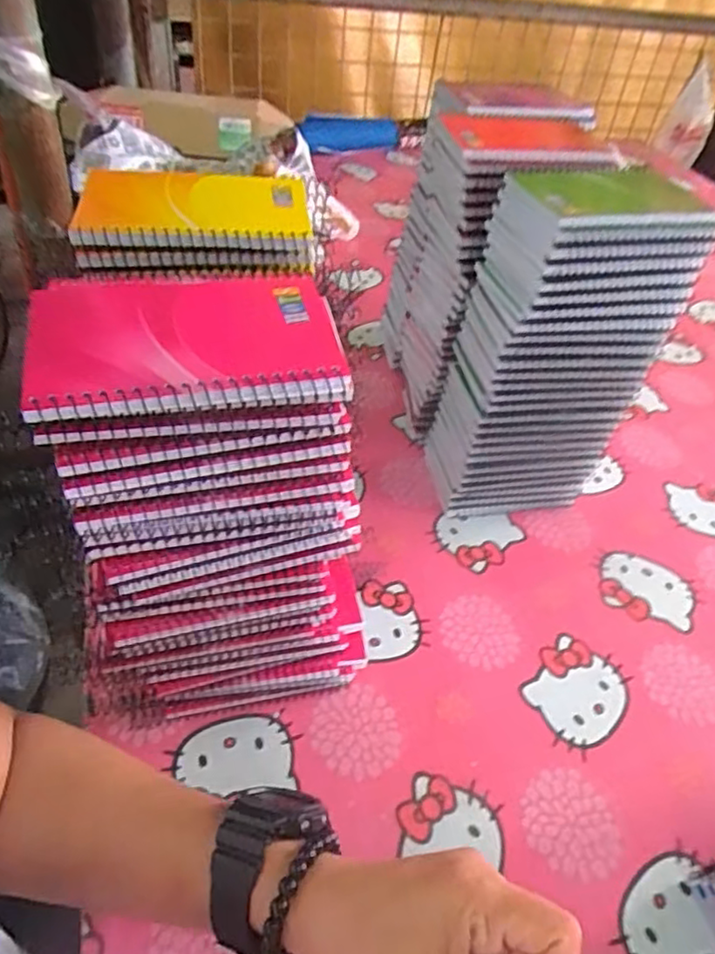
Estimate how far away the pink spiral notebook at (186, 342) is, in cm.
29.5
